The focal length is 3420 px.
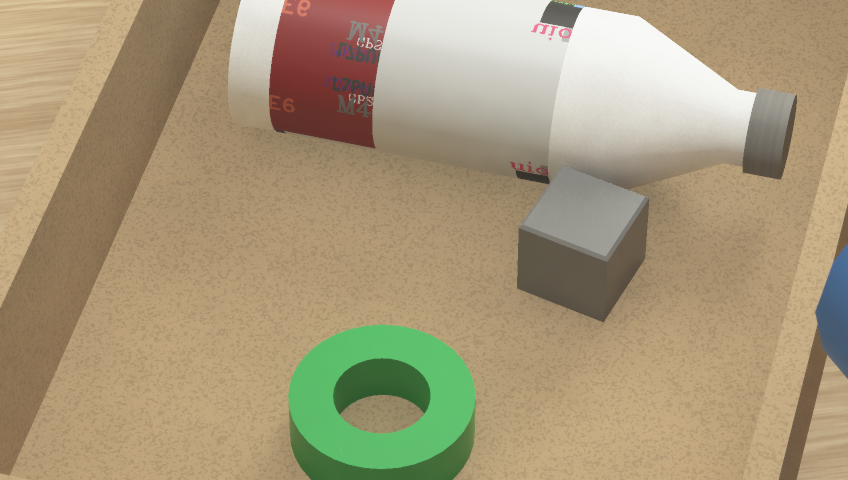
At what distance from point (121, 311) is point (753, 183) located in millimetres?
228

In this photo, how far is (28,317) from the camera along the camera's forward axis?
1107 millimetres

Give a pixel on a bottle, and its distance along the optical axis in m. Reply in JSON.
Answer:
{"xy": [499, 88], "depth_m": 1.166}

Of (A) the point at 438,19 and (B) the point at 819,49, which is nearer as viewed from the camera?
(A) the point at 438,19

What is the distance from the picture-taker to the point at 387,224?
119.6 cm

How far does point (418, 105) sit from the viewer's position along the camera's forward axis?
3.851 feet

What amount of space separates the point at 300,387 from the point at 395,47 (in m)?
0.129

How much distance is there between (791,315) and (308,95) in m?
0.205

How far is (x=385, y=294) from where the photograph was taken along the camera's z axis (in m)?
1.174

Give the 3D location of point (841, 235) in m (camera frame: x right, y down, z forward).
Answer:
(0.135, -0.001, 1.105)

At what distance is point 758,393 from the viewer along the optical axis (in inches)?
45.04

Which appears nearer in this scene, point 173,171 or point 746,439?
point 746,439

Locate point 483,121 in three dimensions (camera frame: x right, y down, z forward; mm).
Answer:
(20, -41, 1170)

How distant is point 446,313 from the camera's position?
1168 millimetres

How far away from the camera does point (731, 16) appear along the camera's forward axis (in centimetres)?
126.6

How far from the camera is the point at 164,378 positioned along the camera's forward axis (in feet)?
3.768

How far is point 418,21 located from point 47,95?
6.02 inches
